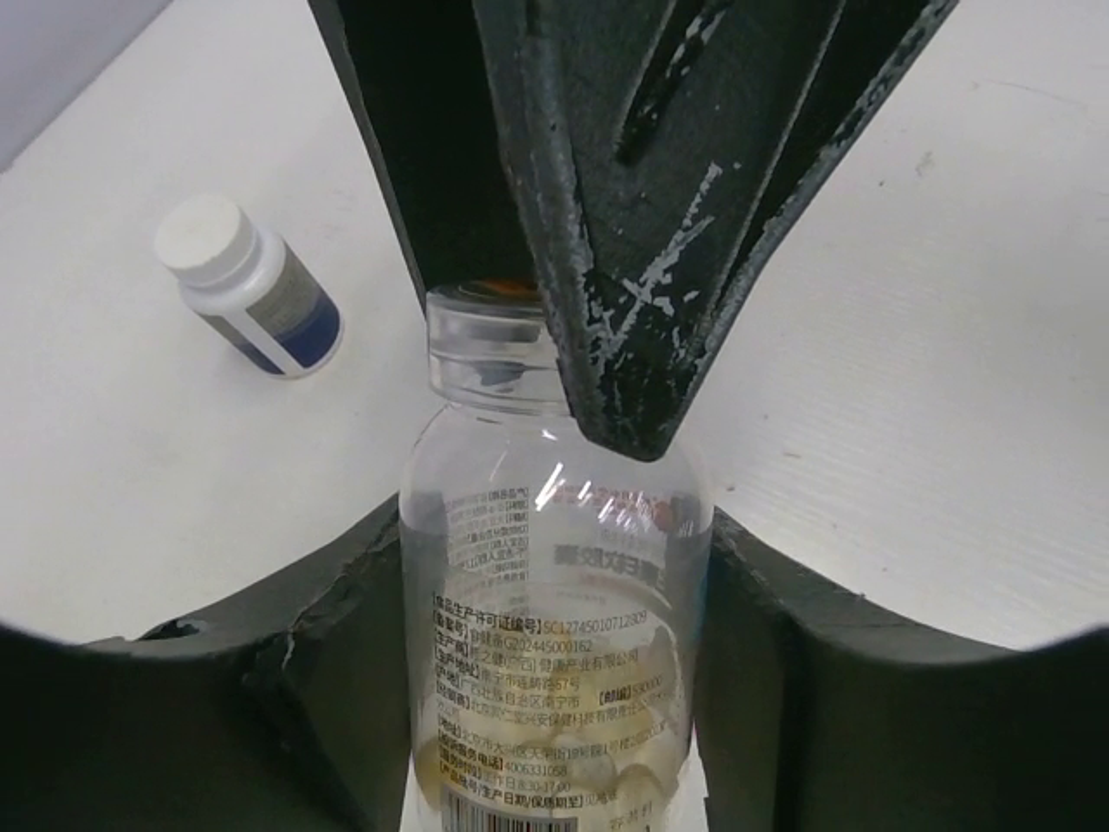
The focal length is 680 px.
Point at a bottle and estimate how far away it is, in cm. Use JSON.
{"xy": [557, 555], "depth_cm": 9.1}
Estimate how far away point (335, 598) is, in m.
0.086
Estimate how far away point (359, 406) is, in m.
0.333
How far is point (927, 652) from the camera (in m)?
0.064
